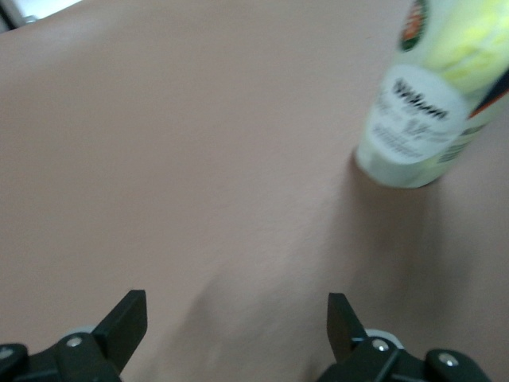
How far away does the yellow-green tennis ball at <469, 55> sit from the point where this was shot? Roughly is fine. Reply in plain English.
The depth is 15 cm.
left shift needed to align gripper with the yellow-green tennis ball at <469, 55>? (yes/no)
no
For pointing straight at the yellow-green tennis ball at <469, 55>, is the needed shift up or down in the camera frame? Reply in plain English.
Direction: up.
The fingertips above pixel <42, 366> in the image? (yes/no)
Yes.
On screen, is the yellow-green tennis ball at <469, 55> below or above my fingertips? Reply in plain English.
In the 2D image, the yellow-green tennis ball at <469, 55> is above the fingertips.
